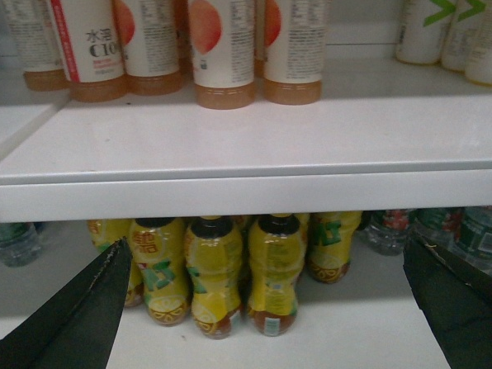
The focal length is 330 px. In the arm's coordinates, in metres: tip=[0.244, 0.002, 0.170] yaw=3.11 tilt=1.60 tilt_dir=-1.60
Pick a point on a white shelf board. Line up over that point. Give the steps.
White shelf board: pixel (362, 321)
Going straight down, the gripper lands at: (258, 355)
Gap right in the image: about 0.167 m
Gap up in the image: about 0.224 m
Image right, in the arm's axes = (cos(yaw), sin(yaw)) = (cos(3.11), sin(3.11)) = (-1.000, 0.032)
Image up, in the arm's axes = (-sin(yaw), cos(yaw)) = (-0.032, -1.000)
Move = gap right * image right + gap up * image up = 0.167 * (-1.000, 0.032) + 0.224 * (-0.032, -1.000) = (-0.174, -0.219) m
New position = tip + move = (0.244, 0.002) + (-0.174, -0.219) = (0.070, -0.217) m
Distance to move = sqrt((-0.174)^2 + (-0.219)^2) = 0.280 m
Already lined up (within 0.02 m)? 0.280 >= 0.02, so no
